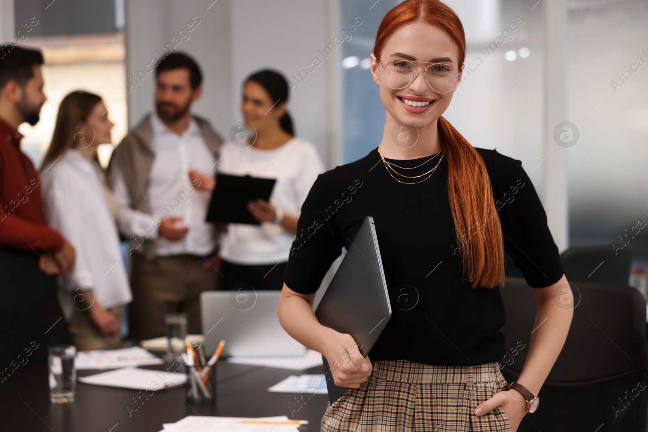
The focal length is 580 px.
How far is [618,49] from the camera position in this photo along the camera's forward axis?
3.57 m

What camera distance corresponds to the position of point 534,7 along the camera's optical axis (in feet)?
12.4

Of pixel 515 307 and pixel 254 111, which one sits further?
pixel 254 111

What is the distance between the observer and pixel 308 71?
4305mm

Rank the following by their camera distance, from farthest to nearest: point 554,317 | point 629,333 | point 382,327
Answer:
point 629,333, point 554,317, point 382,327

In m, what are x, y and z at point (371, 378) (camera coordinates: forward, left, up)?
(1.02, -0.08, -0.29)

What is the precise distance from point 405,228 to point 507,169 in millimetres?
228

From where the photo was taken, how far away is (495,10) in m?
3.90

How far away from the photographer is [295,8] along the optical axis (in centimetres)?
428

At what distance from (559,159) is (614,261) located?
1.45 meters

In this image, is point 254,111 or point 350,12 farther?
point 350,12

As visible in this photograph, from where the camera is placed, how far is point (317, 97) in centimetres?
438

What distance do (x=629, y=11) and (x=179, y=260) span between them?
3.17 metres

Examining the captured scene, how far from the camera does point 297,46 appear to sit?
425 centimetres

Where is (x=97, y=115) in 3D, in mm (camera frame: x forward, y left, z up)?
(3254, 1267, 559)

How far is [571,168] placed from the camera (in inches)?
147

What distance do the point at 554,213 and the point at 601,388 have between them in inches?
98.2

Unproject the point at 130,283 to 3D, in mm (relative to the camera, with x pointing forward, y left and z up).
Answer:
(3812, 1269, -443)

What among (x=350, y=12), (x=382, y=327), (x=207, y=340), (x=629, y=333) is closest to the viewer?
(x=382, y=327)

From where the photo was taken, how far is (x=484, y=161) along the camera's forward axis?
3.52 ft

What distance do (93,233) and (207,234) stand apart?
73 cm

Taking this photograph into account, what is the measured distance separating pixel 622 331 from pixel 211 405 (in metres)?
1.09

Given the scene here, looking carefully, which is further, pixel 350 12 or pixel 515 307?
pixel 350 12
